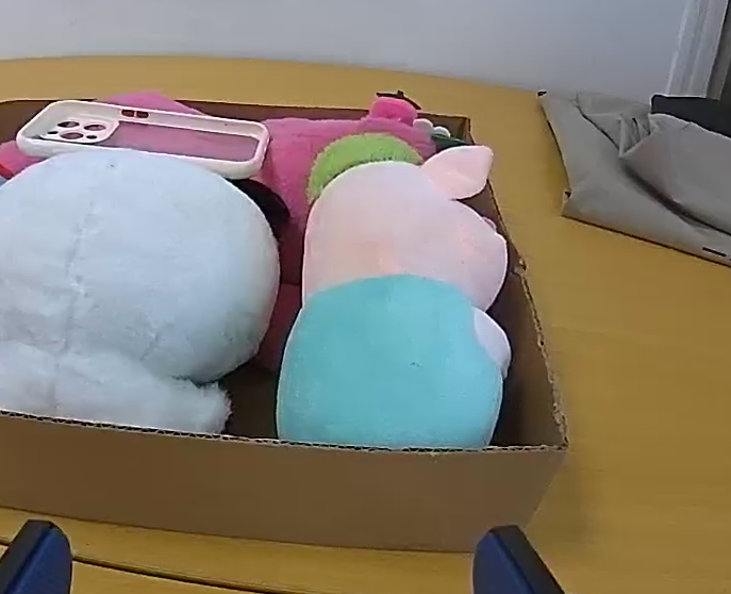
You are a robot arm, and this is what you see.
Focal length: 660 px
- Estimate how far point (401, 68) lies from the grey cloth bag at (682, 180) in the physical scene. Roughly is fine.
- Straight line: 453 millimeters.
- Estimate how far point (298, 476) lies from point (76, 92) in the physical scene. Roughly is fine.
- Straight line: 688 millimeters.
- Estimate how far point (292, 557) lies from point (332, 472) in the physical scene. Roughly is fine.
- Straight line: 67 millimeters.
